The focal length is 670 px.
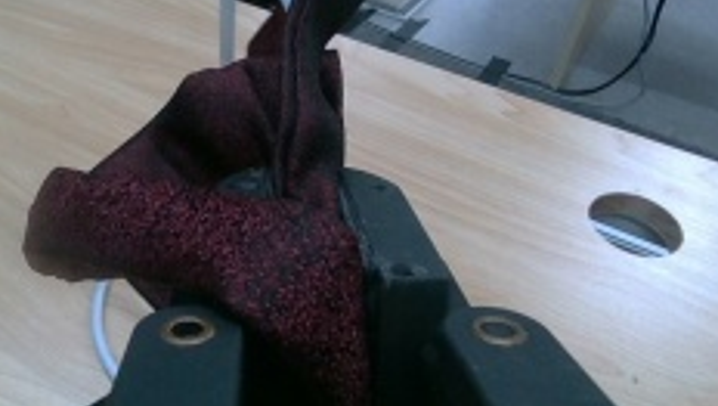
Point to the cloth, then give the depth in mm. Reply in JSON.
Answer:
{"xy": [246, 206], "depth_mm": 89}

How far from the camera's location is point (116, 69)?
1.511 ft

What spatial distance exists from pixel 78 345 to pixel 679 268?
31.2cm

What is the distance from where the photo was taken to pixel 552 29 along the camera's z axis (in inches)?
73.86

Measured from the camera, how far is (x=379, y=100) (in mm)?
465

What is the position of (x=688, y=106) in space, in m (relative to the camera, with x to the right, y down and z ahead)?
(0.740, -0.220, 1.667)

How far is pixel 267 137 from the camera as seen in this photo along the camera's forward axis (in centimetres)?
11.5

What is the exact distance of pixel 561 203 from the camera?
16.25 inches

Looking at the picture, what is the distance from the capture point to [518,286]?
0.361 metres

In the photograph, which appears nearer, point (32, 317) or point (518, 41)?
point (32, 317)

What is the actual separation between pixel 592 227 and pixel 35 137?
0.337m

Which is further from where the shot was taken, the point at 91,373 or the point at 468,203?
the point at 468,203

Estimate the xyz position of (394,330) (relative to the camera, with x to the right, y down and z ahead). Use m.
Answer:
(0.004, 0.015, 0.080)

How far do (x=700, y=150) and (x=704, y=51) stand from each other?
42.4 cm

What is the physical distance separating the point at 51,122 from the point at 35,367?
0.605 feet

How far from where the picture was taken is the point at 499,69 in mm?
1722

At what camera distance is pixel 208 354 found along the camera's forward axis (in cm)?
7.1

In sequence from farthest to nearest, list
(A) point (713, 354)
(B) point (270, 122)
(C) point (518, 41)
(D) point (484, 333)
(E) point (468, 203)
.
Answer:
(C) point (518, 41) > (E) point (468, 203) > (A) point (713, 354) > (B) point (270, 122) > (D) point (484, 333)
